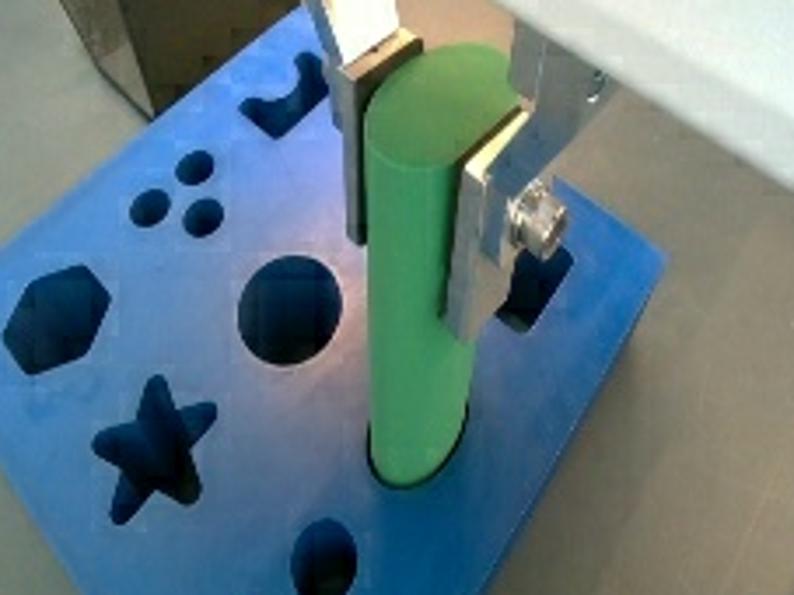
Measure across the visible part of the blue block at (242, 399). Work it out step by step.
Physical span ≈ 23.1 cm
Opposite edges: (9, 249), (497, 563)
Span in the image = √((497 − 9)² + (563 − 249)²) = 580 px
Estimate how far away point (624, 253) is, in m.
0.24
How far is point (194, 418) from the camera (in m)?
0.21
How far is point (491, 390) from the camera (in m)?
0.21
